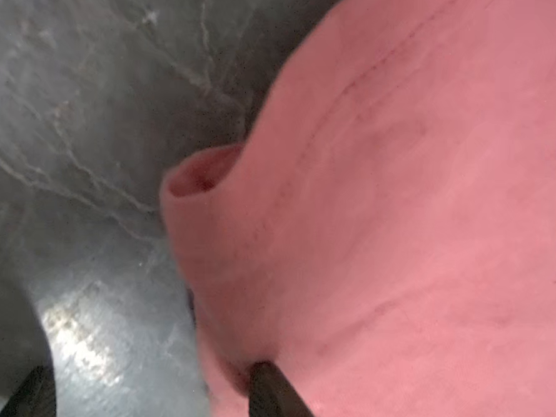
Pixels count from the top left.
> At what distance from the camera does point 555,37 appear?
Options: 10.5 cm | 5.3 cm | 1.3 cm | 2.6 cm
10.5 cm
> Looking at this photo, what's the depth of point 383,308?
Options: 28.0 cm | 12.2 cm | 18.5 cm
12.2 cm
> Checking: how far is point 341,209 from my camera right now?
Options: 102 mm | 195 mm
102 mm
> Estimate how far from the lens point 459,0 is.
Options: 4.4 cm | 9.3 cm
9.3 cm
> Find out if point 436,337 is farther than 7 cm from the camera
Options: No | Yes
Yes
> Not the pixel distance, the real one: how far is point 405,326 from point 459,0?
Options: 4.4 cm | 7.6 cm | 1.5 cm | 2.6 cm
7.6 cm
